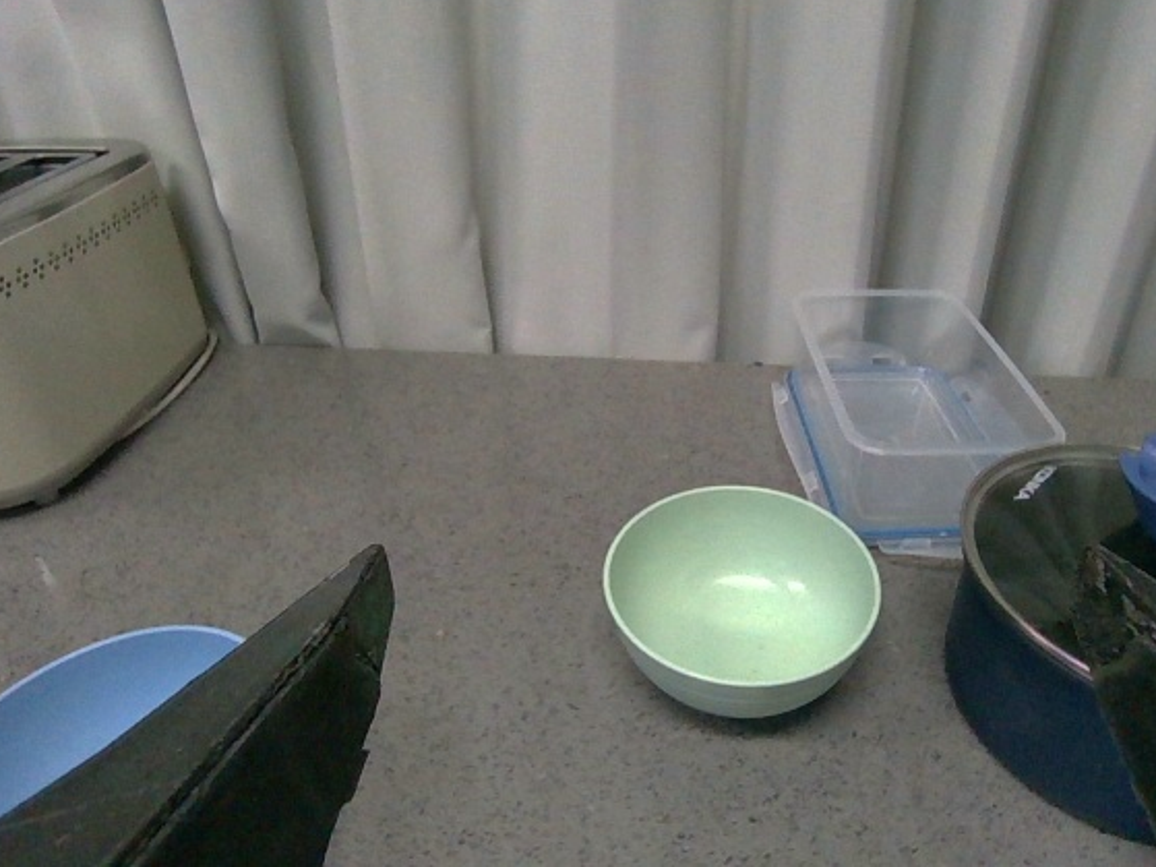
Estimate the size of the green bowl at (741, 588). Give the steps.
Real span ≈ 13.1 cm
Edge pixels: (606, 602), (879, 602)
Apparent span = 879 − 606 = 273 px
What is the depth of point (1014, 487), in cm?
41.0
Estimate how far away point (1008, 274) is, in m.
0.68
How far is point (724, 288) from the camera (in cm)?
68.3
